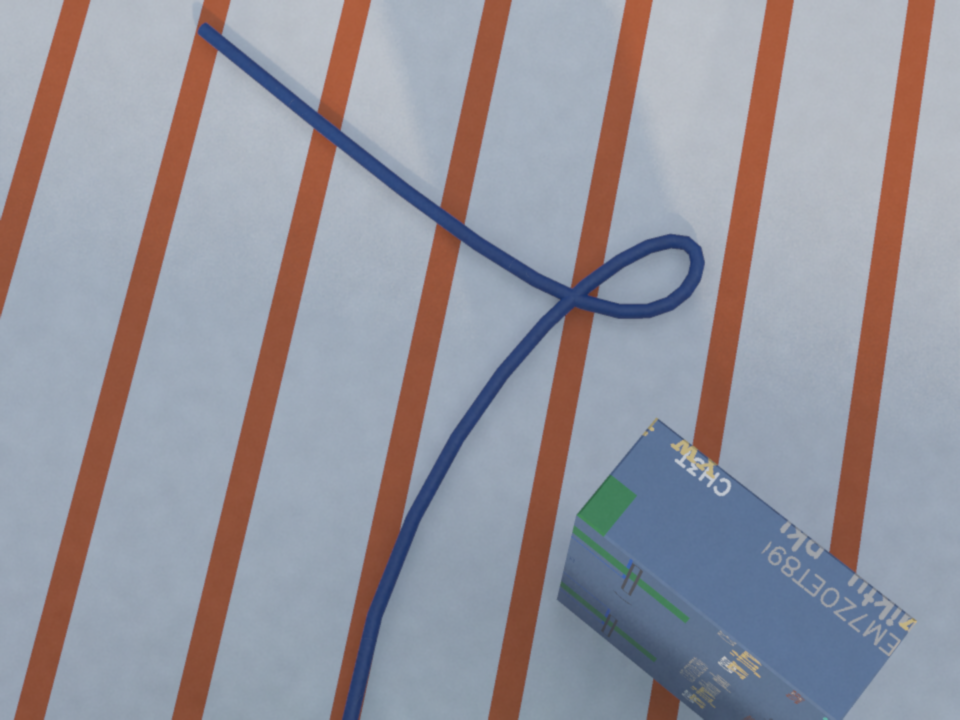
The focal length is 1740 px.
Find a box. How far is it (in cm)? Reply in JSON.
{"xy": [722, 591], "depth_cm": 50.6}
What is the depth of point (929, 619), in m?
0.681
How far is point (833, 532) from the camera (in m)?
0.691
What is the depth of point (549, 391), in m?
0.708
